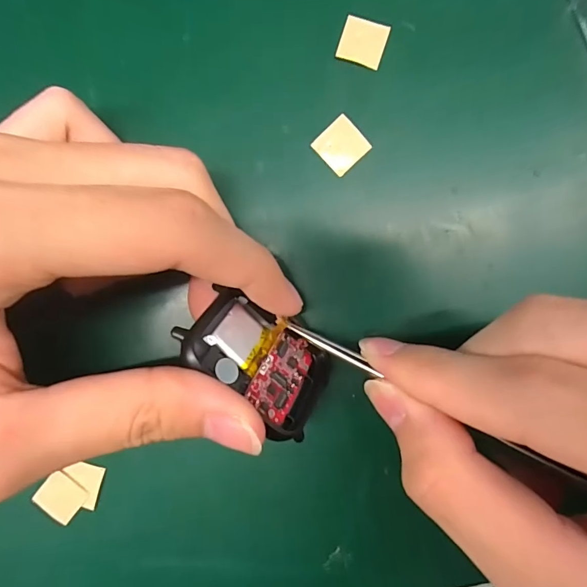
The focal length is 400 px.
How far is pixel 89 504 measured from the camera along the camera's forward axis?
142mm

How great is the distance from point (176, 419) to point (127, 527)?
0.07 meters

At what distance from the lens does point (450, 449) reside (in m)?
0.10

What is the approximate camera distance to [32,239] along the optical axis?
0.254 ft

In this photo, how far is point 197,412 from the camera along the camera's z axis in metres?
0.10

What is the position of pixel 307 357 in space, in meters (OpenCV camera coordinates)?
(0.005, 0.022, 0.135)

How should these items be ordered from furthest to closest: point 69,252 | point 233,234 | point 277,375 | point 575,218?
point 575,218 > point 277,375 > point 233,234 > point 69,252

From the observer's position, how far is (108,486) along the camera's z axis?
0.468 feet

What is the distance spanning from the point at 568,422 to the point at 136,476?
0.13 m

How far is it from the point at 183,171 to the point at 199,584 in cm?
13.8

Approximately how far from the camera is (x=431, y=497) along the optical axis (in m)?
0.10

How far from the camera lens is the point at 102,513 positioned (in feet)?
0.47

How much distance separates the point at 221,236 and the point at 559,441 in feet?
0.29

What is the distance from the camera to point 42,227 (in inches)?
3.07

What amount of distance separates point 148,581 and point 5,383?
0.09 m

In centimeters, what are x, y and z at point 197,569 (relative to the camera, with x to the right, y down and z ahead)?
(-3.3, 9.7, 14.1)

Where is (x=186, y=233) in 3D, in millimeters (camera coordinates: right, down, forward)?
(-25, -14, 93)

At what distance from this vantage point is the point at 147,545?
0.14m

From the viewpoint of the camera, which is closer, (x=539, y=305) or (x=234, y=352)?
(x=539, y=305)

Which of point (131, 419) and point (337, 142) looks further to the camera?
point (337, 142)

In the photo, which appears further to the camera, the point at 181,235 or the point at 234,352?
the point at 234,352

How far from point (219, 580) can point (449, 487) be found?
0.308ft

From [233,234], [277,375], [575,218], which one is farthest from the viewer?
[575,218]
